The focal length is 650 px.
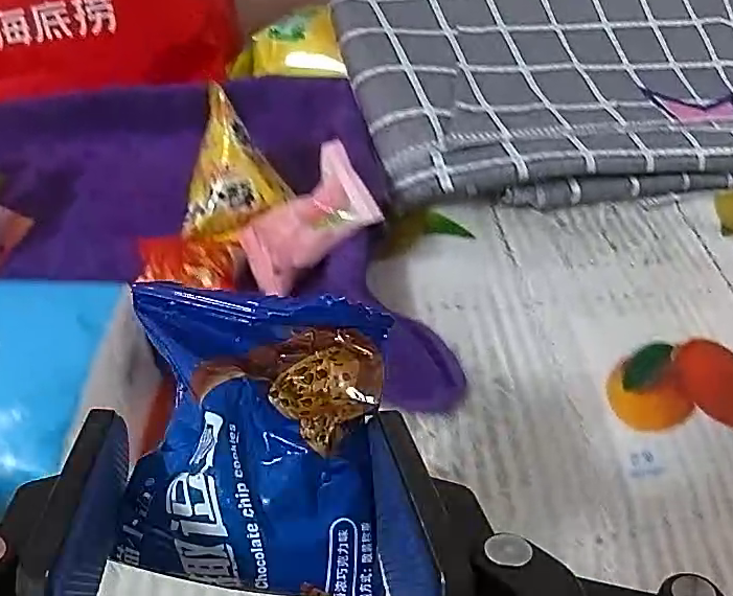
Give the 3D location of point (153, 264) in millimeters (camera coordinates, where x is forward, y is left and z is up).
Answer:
(278, 95, 15)

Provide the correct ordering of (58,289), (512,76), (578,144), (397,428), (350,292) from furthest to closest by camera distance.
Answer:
(512,76)
(578,144)
(350,292)
(58,289)
(397,428)

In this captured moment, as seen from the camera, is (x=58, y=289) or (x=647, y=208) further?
(x=647, y=208)

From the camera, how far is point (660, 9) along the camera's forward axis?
42.2 cm

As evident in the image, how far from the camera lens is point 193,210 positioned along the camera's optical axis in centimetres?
31.7

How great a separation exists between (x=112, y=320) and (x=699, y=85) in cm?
41.0

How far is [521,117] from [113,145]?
10.29 inches

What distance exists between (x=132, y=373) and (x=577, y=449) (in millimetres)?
177

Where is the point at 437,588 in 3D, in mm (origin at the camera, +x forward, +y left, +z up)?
(77, -10, -37)

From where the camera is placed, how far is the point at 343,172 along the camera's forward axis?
283 millimetres

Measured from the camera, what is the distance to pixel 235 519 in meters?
0.10

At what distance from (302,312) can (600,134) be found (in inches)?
11.57

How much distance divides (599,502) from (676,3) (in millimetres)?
390

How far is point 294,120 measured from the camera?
390mm

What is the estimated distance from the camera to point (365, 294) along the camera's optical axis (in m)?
0.26

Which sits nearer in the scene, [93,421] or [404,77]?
[93,421]

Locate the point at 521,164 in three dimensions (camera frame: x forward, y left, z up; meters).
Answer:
(0.330, -0.083, 0.069)

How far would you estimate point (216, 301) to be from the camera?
0.12m

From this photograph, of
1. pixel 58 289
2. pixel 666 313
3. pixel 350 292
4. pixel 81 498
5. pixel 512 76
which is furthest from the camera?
pixel 512 76

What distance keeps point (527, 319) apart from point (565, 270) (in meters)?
0.04

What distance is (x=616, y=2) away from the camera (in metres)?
0.42

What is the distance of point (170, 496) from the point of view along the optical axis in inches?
4.03

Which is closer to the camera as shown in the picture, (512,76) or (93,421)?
(93,421)
